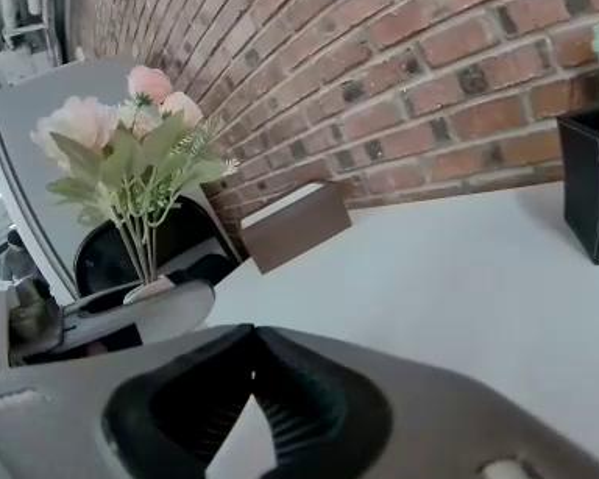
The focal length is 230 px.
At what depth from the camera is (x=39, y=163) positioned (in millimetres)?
375

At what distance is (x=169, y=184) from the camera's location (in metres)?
0.174

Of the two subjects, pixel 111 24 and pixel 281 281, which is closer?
pixel 281 281

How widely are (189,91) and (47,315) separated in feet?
2.481

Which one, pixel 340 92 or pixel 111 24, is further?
pixel 111 24

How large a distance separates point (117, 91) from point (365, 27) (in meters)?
0.734

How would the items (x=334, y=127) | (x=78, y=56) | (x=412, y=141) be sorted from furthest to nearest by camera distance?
(x=78, y=56)
(x=334, y=127)
(x=412, y=141)

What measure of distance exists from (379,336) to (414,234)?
184 millimetres

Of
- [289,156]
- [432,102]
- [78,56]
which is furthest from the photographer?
[78,56]

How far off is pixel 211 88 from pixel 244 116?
143 millimetres

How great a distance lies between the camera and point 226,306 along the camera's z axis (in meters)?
0.409

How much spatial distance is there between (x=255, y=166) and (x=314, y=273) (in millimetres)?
397

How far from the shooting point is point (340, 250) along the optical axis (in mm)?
420

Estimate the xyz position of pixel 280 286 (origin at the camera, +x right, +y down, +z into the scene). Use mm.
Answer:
(-32, 80, 403)

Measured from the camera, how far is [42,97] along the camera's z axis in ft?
1.147

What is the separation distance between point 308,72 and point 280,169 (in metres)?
0.254

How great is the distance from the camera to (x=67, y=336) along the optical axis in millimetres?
88

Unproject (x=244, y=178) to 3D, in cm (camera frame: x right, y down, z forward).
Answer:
(-17.0, -19.0, 70.5)

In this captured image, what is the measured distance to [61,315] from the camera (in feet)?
0.355

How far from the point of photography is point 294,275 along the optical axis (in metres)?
0.412

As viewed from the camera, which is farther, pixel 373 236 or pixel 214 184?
pixel 214 184

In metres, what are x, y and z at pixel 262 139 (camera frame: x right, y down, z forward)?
(-0.088, -0.257, 0.569)

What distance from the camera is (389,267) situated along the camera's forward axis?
1.089 feet
